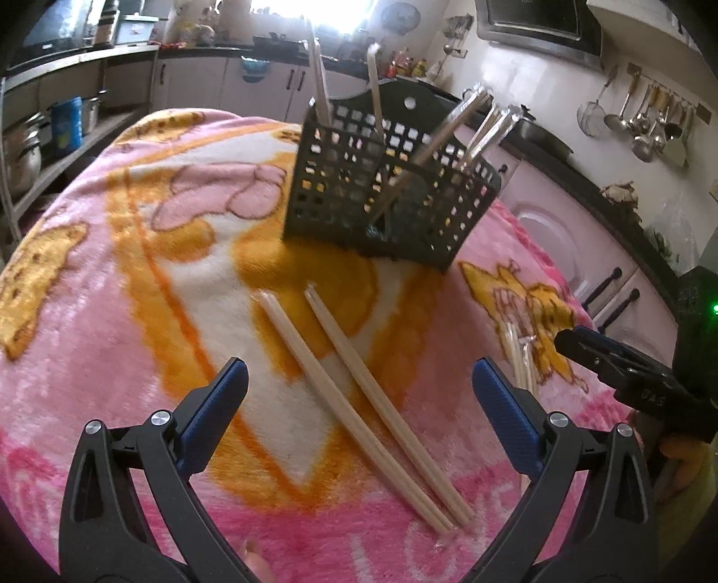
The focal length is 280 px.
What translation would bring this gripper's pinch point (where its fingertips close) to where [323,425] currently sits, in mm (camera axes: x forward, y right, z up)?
(7, -19, -42)

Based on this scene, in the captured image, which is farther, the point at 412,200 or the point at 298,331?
the point at 412,200

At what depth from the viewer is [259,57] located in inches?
39.42

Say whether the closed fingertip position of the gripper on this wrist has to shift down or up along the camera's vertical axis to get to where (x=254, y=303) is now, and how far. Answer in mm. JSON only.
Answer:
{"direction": "up", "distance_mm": 23}

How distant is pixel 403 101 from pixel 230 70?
144.2 centimetres

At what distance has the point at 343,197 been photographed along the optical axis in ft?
0.724

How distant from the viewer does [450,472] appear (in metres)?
0.134

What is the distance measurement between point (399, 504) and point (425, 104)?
0.319 metres

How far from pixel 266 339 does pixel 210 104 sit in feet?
5.245

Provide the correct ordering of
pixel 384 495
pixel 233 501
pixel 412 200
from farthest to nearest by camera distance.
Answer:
pixel 412 200 > pixel 384 495 > pixel 233 501

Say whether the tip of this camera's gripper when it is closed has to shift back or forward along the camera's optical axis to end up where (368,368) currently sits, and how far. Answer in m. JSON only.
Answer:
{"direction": "forward", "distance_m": 0.042}

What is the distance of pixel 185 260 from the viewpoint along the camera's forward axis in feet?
0.598

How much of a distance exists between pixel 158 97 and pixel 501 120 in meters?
1.669

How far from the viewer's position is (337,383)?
159mm

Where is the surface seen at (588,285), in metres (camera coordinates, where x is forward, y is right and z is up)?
(0.414, 0.461, 0.000)

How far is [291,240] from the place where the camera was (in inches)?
9.33

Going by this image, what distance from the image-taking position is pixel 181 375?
5.01 inches

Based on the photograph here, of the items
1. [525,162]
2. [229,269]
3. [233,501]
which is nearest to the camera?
[233,501]

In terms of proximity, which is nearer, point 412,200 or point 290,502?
point 290,502

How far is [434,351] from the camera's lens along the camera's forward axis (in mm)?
201

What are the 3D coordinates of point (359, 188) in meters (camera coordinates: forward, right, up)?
(0.215, 0.001, 0.079)

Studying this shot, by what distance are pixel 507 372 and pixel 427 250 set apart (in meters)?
0.139

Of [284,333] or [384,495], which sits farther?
[284,333]

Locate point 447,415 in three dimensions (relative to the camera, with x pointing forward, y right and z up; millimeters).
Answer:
(164, 60, -86)

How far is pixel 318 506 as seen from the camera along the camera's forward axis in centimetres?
10.4

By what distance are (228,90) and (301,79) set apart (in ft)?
1.341

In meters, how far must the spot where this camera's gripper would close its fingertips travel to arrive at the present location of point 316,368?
0.041
